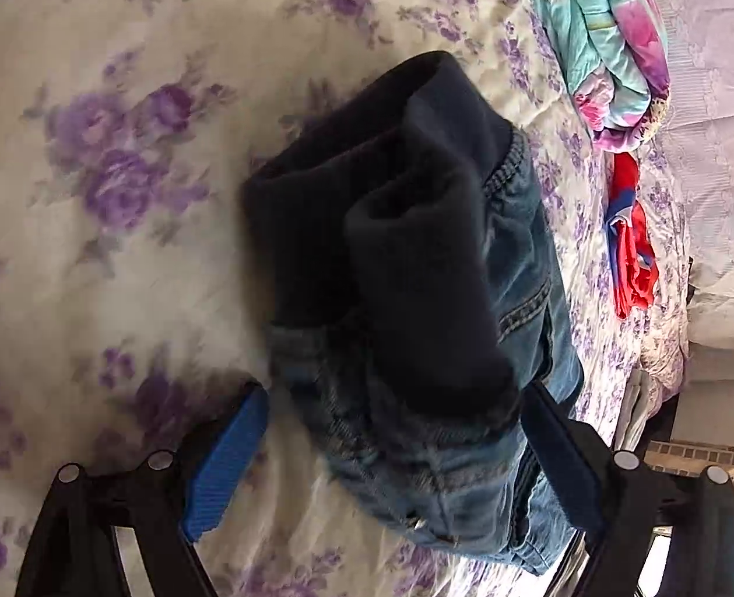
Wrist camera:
How far does the camera sit from point column 148, row 216? Tell me briefly. It's roughly 8.6 centimeters from the lens.
what's the real distance point column 662, row 100 to point column 210, row 38
Tell me briefly. Around 38.4 centimeters, point to point.
I want to know how far point column 328, row 132 is from point column 484, row 419. Tell me briefly. Looks like 9.7 centimeters.
Does point column 662, row 100 appear deeper in the image than point column 210, row 38? Answer yes or no. yes
Give me the depth of point column 484, row 419. Tell me briefly. It's about 8.0 centimeters away.
please estimate depth for point column 328, row 132
Tell me briefly. I'd estimate 10.8 centimeters.
Next, the distance between point column 127, row 65 and point column 148, row 216. Tell me briefly. Best guess: 4.9 centimeters.
